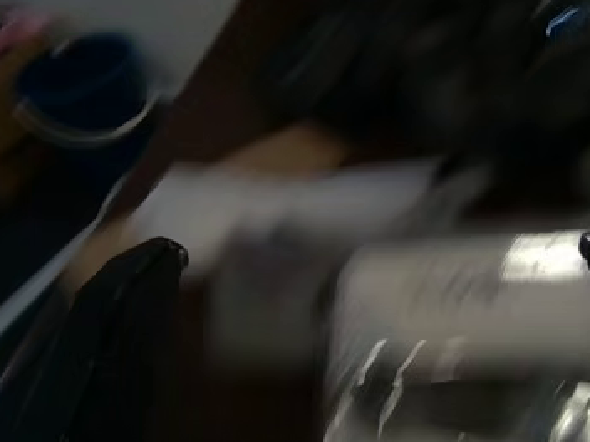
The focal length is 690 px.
Query: How far away from the viewer does the point at column 341, row 387 sit?
Result: 0.249 m
Query: At what distance from the camera does the point at column 322, row 345 appear?
Result: 0.270 m
Query: Give the 3D distance separating the point at column 331, row 146 and the point at column 292, row 270.
Result: 0.130 m
Query: Tell me the distance between the camera and the point at column 515, row 169.
Result: 0.345 m
